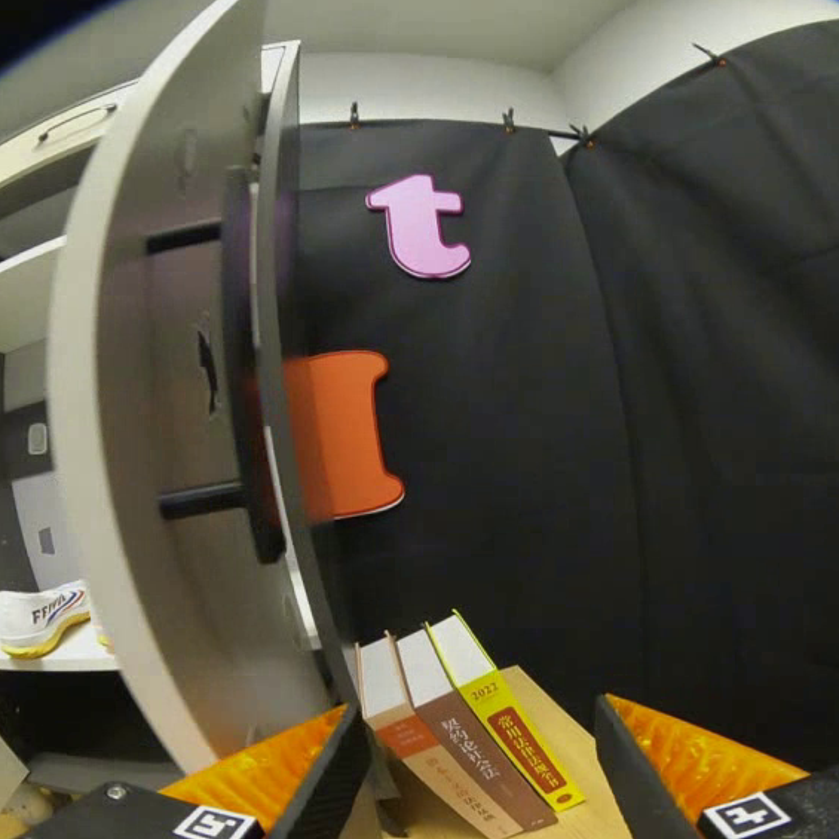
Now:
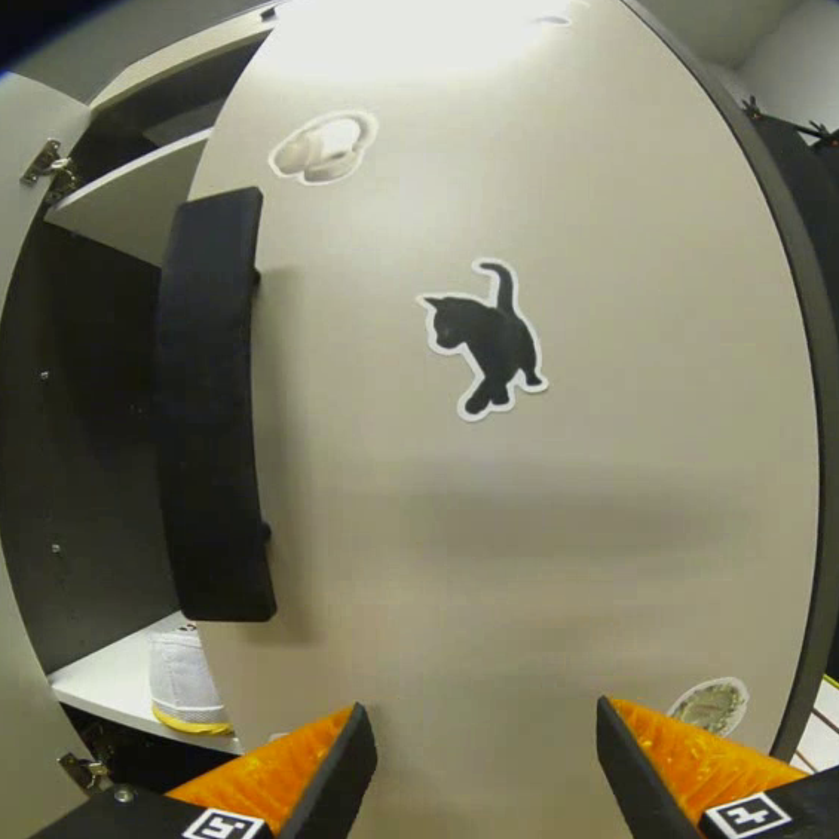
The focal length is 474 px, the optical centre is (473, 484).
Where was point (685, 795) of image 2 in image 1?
on the gripper
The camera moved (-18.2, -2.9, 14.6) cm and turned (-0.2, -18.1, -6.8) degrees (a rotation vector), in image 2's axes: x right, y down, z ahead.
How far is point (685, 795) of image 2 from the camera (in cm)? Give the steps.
In image 1: it moves with the camera, so can't triangulate
Depth by eye ≈ 8.1 cm
